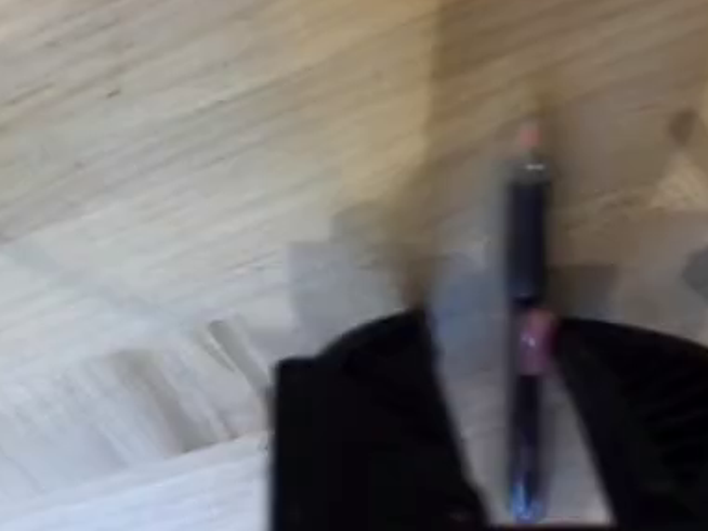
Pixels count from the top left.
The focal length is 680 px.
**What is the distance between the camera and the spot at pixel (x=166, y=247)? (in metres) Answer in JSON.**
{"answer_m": 0.197}

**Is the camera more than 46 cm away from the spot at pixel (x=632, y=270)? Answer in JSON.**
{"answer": false}

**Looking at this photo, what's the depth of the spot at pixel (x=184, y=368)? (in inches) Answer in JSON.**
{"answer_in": 8.4}

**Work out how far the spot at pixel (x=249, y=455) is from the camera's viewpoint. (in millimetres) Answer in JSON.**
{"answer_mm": 229}

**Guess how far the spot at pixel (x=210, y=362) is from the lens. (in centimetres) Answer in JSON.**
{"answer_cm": 21.3}

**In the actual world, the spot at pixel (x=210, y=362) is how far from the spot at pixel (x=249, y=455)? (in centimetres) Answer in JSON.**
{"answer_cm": 3.9}

